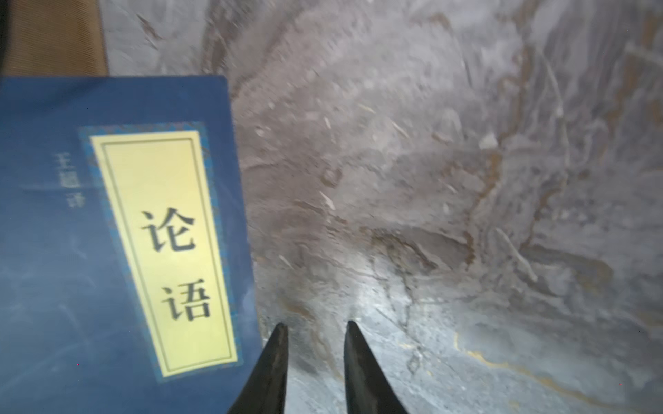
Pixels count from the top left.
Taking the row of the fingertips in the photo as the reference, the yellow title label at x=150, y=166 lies above it.
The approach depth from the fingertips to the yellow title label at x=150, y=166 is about 1.3cm.
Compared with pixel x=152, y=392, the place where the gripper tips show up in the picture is higher.
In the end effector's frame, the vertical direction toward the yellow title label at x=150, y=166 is up.
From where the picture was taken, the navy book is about 9.1cm away.
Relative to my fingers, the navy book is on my left.
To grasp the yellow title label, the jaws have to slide left.
